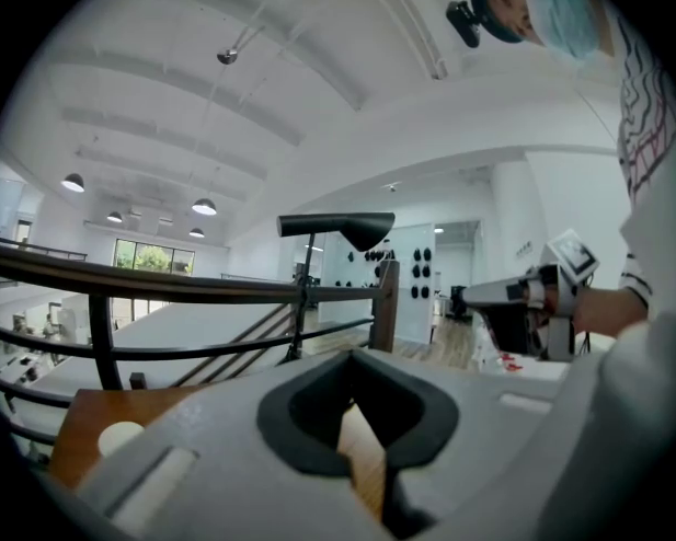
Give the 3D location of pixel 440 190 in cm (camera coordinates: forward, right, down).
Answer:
(300.0, 220.9, -174.6)

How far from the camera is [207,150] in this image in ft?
8.687

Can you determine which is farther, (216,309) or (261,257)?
(261,257)

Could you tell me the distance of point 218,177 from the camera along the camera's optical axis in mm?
3589

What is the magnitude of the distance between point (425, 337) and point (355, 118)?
418.7 centimetres

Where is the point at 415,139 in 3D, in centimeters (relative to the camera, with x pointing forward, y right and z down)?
(137.4, 81.2, -139.3)

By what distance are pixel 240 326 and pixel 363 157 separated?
2589 mm

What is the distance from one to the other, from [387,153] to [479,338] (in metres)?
3.114

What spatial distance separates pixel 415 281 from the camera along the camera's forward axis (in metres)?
3.281

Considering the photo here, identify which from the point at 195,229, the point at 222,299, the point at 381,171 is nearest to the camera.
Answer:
the point at 222,299

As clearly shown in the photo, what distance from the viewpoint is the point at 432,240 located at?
10.244ft

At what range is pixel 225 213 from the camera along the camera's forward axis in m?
5.292

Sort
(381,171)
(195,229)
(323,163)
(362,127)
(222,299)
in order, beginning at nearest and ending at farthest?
(222,299) → (381,171) → (362,127) → (323,163) → (195,229)

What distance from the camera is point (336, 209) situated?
13.345ft

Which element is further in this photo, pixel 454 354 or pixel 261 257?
pixel 261 257

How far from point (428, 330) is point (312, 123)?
4.595 meters

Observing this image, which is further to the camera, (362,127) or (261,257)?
(261,257)

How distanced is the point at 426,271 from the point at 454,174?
218.4cm

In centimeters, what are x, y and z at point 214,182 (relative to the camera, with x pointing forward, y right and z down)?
(373.7, -350.5, -247.5)

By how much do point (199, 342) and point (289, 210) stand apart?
7.799 feet

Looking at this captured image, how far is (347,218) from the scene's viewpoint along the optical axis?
0.392 metres

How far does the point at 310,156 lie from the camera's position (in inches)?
101.96

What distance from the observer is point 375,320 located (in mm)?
1294
